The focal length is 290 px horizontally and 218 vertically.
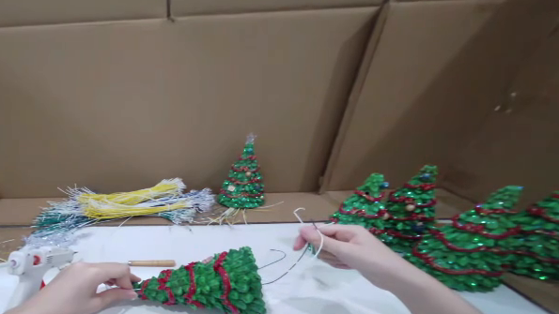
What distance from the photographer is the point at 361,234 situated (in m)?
0.36

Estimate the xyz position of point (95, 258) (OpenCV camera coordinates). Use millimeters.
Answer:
(-265, 196, 365)

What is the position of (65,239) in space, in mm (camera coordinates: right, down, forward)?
(-352, 174, 403)

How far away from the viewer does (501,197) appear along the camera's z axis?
1.440 feet

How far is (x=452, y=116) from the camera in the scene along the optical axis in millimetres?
790

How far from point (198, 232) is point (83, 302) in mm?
297

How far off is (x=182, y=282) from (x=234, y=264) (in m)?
0.06

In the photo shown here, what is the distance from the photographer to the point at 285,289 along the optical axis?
14.83 inches

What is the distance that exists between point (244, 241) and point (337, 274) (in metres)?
0.15

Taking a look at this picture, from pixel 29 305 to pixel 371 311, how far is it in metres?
0.39

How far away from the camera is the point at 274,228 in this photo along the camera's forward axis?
559mm

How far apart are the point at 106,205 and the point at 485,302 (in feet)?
1.90

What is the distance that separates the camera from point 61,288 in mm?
209

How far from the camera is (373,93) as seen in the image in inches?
28.84

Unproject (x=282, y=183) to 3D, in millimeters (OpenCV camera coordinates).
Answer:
(9, 81, 776)

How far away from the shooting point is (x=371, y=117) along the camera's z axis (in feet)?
2.45

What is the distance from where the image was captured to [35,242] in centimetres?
37.8
